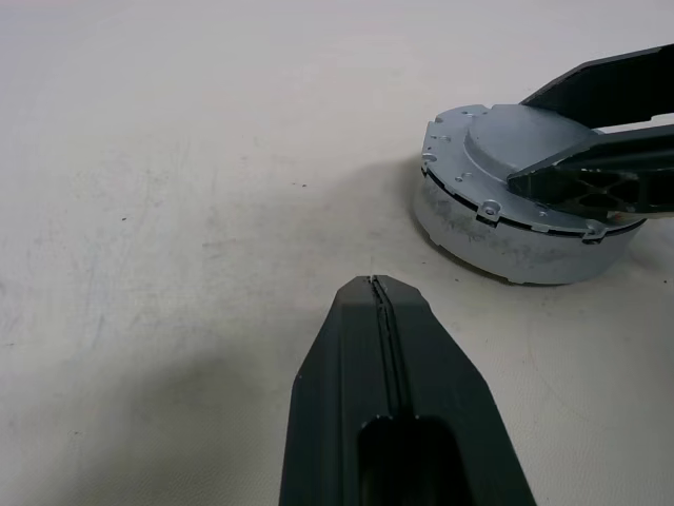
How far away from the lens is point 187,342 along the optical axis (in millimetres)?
142

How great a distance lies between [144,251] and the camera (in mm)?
171

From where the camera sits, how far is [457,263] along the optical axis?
17.5 cm

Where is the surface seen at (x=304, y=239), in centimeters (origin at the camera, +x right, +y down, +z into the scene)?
(-1.3, -0.7, 18.0)

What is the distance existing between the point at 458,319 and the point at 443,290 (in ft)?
0.047

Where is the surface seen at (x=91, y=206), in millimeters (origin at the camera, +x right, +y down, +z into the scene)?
(-112, -23, 188)

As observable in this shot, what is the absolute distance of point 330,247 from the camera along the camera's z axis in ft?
0.582

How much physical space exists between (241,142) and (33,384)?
15.1cm

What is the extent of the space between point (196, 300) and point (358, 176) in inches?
4.04

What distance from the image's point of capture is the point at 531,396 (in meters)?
0.133

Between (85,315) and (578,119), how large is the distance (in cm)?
21.4

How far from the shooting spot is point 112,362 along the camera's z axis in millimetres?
134

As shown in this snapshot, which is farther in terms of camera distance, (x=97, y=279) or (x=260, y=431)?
(x=97, y=279)

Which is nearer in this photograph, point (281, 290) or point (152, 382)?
point (152, 382)

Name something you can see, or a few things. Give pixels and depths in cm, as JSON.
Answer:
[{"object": "round motor housing", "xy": [504, 248], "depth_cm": 15.4}]

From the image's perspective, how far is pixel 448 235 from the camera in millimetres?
166

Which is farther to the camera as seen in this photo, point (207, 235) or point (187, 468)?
point (207, 235)

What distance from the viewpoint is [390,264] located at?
0.171 meters
